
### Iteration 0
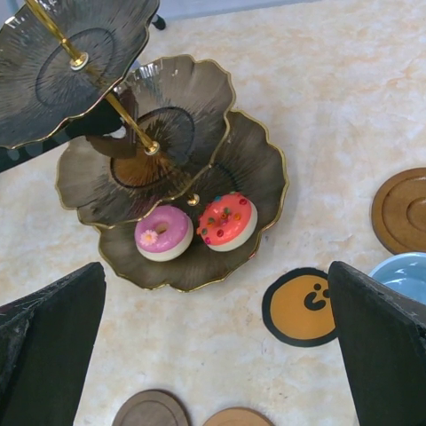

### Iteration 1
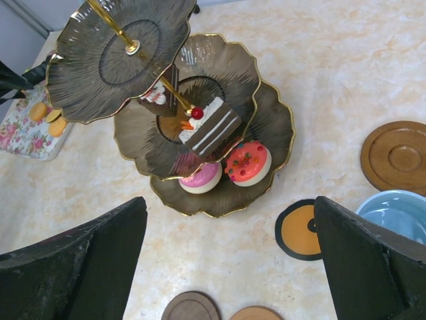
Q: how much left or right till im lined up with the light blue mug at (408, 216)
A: right: 207 mm
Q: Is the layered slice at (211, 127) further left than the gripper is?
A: yes
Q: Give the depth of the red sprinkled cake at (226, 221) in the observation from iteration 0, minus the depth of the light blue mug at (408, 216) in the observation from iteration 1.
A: 77 mm

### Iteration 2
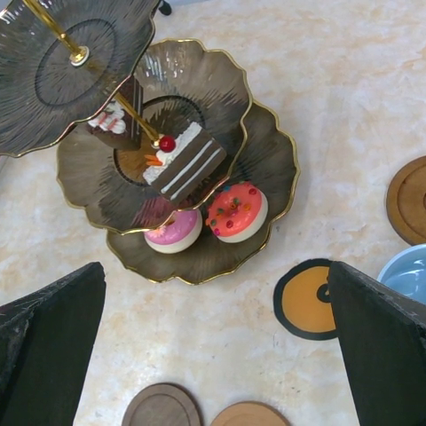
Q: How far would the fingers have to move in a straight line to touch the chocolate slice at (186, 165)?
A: 176 mm
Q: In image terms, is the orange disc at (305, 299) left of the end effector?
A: no
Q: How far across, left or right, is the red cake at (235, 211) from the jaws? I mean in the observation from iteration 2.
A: right: 14 mm
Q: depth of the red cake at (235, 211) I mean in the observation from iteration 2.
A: 405 mm
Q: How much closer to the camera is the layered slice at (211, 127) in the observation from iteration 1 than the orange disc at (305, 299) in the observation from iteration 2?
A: 79 mm
